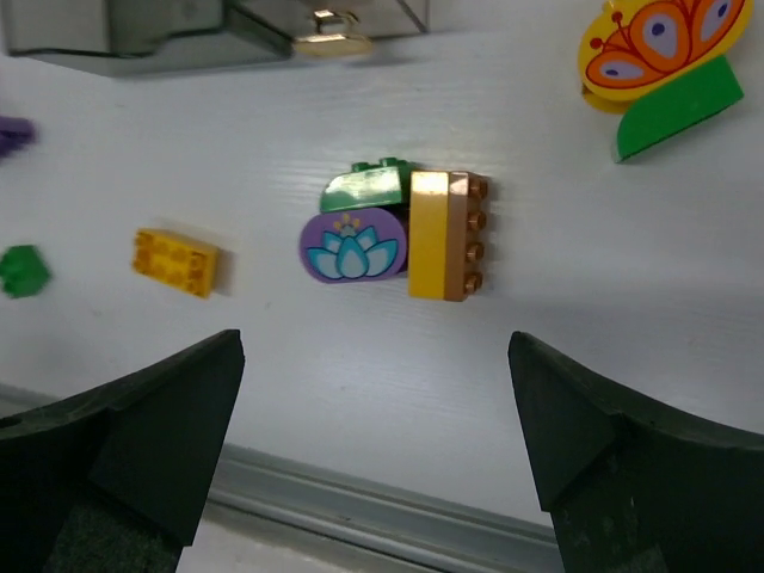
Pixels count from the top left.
- Toward the yellow lego at (179, 262), how far does the yellow brick at (427, 227) need to go in each camera direction: left/right, up/down, forward/back?
- left 15.6cm, down 1.4cm and forward 7.4cm
- In this photo, with respect to the yellow brick at (427, 227), does the green brick at (25, 275) appear left or right?
- left
- The green brick at (25, 275) stays put while the yellow brick at (427, 227) is moved to it. Is that move closer to the camera or farther from the camera?
- farther
